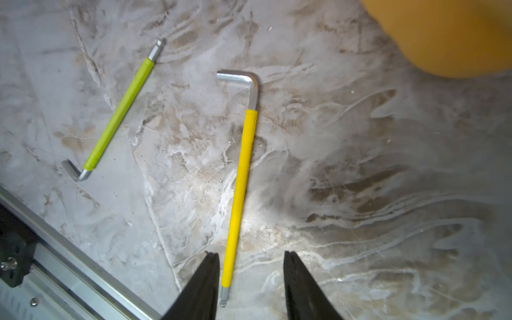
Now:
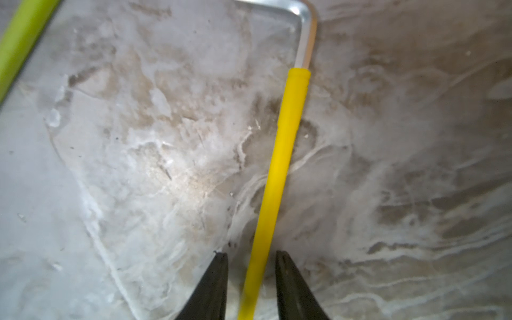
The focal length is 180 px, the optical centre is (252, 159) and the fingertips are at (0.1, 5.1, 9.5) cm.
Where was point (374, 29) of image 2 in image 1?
[293, 84]
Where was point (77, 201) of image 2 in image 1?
[141, 185]
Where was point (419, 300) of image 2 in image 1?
[349, 260]
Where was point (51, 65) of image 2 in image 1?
[135, 115]
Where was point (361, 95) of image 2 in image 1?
[290, 120]
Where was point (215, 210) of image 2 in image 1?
[211, 191]
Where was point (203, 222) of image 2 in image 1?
[205, 198]
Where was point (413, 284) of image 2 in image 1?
[342, 246]
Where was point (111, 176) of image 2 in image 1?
[159, 171]
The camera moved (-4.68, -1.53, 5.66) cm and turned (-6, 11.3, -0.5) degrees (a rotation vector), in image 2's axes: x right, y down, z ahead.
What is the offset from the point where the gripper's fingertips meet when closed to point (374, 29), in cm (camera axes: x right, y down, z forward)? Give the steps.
In image 1: (293, 84)
Lens distortion: small
Without the rotation = (293, 84) rotated by (6, -11.3, 0.5) degrees = (259, 63)
Disparity in x = 259 - 374 = -115 px
Pixels from centre = 259 - 252 = 7 px
Depth = (focal length · move right - pixels from centre · move ahead) / disparity = (180 · (-4.68) - 7 · 5.66) / (-115) = (-842.4 - 39.62) / (-115) = -882.02 / (-115) = 7.7 cm
Right of the camera ≈ 5.2 cm
Down from the camera ≈ -5.2 cm
Offset = (right, down, depth) - fingertips = (5.2, -5.2, 7.7) - (0.1, 5.1, 9.5) = (5.1, -10.3, -1.8) cm
Would closing now pinch that exact spot? no
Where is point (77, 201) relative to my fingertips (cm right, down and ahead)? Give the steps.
In image 1: (141, 185)
Lens distortion: small
Without the rotation = (141, 185) rotated by (6, -11.3, 0.5) degrees = (86, 167)
Disparity in y = 167 - 201 = -34 px
Pixels from centre = 167 - 159 = 8 px
Depth = (focal length · move down - pixels from centre · move ahead) / disparity = (180 · (-1.53) - 8 · 5.66) / (-34) = (-275.4 - 45.28) / (-34) = -320.68 / (-34) = 9.4 cm
Right of the camera = (x - centre x) · depth / focal length = (77 - 252) · 9.4 / 180 = -9.1 cm
Down from the camera = (y - centre y) · depth / focal length = (201 - 159) · 9.4 / 180 = 2.2 cm
Offset = (right, down, depth) - fingertips = (-9.1, 2.2, 9.4) - (0.1, 5.1, 9.5) = (-9.2, -2.9, -0.1) cm
Would closing now pinch that exact spot? no
